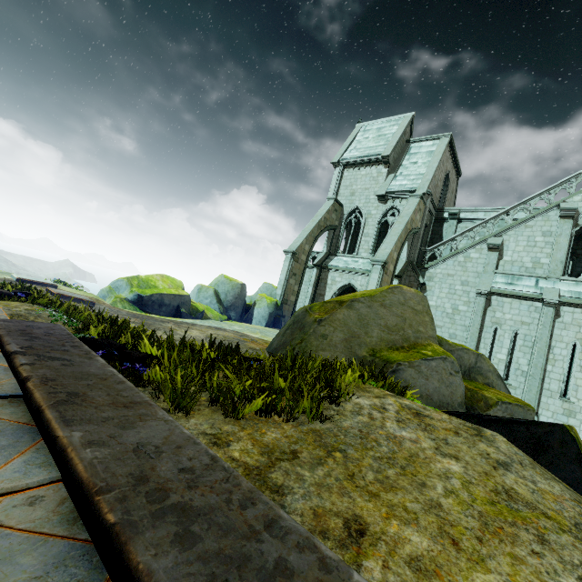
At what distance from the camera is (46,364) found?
255 centimetres

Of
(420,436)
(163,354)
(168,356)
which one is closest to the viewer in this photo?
(420,436)

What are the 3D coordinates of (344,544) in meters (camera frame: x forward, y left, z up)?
(1.69, -0.31, -1.47)

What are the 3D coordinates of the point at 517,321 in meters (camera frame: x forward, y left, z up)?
(16.64, -12.97, -1.74)

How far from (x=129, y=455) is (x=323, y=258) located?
78.0 ft

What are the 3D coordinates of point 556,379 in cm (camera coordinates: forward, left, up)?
(1520, -1390, -463)

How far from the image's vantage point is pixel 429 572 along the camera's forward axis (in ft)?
5.29

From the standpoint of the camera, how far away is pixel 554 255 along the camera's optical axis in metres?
16.8

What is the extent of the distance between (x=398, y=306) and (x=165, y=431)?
28.1ft

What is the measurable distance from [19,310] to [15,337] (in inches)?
90.0

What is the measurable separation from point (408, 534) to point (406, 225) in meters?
19.6

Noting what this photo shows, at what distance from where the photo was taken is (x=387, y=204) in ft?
76.4

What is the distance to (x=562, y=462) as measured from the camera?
4.41m

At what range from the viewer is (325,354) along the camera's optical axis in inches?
303

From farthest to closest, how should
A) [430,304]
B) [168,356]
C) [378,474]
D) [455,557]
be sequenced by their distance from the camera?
[430,304]
[168,356]
[378,474]
[455,557]

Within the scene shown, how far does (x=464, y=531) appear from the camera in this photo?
76.3 inches

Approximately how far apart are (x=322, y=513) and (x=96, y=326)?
16.3ft

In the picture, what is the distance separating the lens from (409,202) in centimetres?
2052

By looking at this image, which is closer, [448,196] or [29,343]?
[29,343]

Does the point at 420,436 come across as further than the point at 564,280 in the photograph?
No

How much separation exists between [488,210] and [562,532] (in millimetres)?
24466

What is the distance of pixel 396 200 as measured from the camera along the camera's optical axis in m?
23.0
